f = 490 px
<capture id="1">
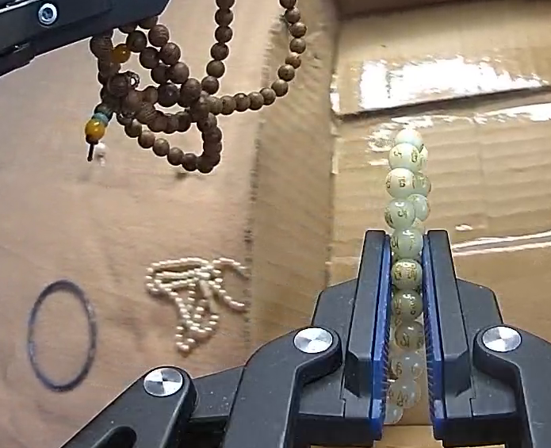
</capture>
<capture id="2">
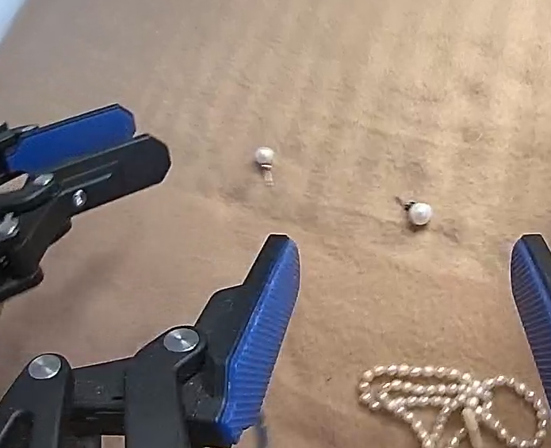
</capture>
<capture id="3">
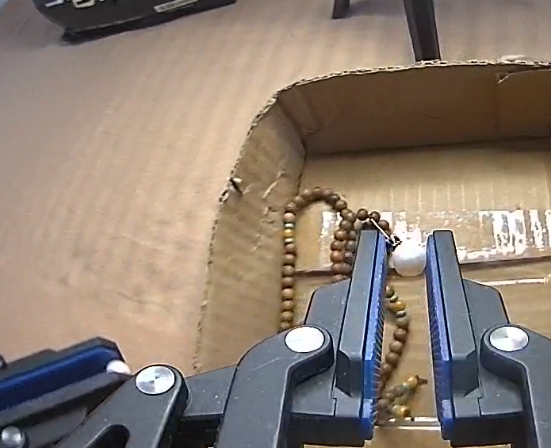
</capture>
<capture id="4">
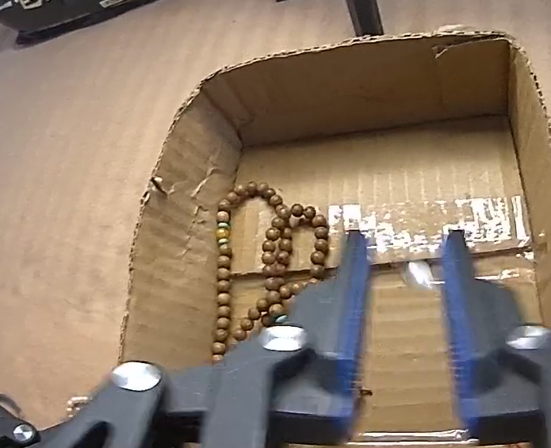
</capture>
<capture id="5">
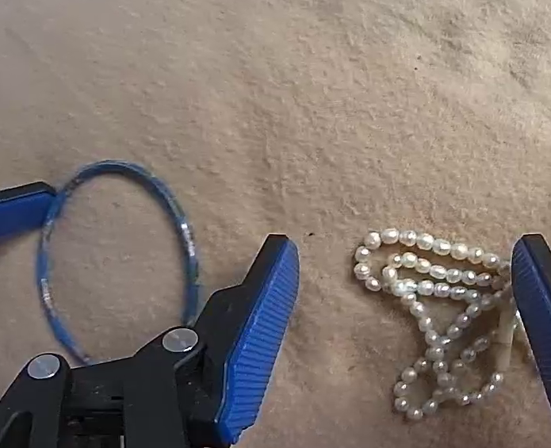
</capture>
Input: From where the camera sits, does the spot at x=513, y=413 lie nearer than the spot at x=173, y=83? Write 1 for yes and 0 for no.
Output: 1
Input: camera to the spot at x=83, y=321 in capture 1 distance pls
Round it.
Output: 30 cm, roughly.
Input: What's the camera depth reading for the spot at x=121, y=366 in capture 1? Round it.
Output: Roughly 27 cm.
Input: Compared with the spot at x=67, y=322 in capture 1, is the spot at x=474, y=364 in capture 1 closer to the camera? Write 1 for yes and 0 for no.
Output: 1
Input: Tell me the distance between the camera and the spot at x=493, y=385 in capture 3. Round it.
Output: Close to 8 cm.
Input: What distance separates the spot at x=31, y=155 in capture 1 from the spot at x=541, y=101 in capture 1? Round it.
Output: Around 39 cm.
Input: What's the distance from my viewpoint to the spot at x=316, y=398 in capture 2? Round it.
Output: It's 19 cm away.
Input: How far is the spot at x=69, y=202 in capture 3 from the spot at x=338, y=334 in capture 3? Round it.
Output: 36 cm
